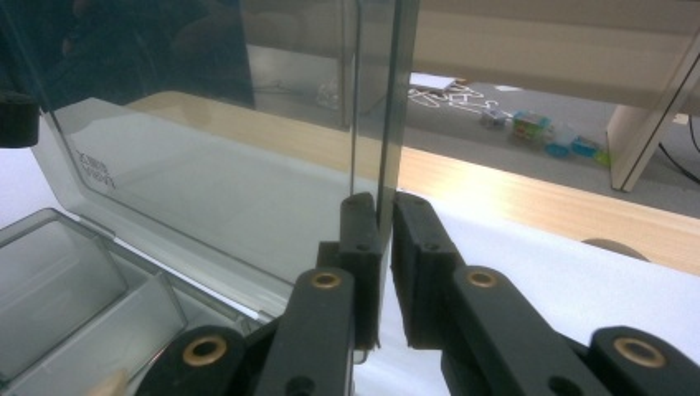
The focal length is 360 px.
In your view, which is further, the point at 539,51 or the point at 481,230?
the point at 539,51

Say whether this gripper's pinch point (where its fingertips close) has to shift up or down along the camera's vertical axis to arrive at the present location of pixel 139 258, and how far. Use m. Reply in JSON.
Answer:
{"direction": "down", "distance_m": 0.023}

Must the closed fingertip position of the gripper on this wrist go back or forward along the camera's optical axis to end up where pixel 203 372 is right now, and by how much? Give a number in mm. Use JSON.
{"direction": "back", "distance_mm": 62}

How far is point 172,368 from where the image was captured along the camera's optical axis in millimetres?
50

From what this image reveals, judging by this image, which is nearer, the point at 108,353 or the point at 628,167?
the point at 108,353

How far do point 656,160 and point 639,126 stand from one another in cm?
35.0

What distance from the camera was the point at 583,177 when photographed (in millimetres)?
1454

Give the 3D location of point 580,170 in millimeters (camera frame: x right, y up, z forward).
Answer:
(968, 116, 1496)

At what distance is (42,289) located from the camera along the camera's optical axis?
16.2cm

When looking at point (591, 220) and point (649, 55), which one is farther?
point (649, 55)

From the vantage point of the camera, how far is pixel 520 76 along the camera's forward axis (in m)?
1.346

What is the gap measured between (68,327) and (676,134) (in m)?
2.285

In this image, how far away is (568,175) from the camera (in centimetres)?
146.8

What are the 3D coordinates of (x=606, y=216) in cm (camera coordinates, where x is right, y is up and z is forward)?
(20.7, -1.5, 28.6)

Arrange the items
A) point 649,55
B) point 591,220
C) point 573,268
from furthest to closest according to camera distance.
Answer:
point 649,55 > point 591,220 > point 573,268

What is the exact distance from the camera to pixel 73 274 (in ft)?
0.564

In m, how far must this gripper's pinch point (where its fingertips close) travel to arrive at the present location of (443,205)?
0.162

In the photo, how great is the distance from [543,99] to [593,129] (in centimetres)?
37.3

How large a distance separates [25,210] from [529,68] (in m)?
1.471

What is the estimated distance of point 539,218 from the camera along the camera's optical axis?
0.931 ft

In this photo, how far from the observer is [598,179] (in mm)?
1446

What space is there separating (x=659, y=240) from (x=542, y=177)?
1318 mm

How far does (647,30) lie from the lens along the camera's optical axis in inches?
43.41

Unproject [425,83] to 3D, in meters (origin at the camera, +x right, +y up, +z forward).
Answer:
(0.466, 0.709, 2.208)

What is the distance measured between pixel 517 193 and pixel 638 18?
3.993 feet

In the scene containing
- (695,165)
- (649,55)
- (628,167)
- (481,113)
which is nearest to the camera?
(649,55)

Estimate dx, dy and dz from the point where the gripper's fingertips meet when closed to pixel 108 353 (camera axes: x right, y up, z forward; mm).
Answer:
(-107, -57, 32)
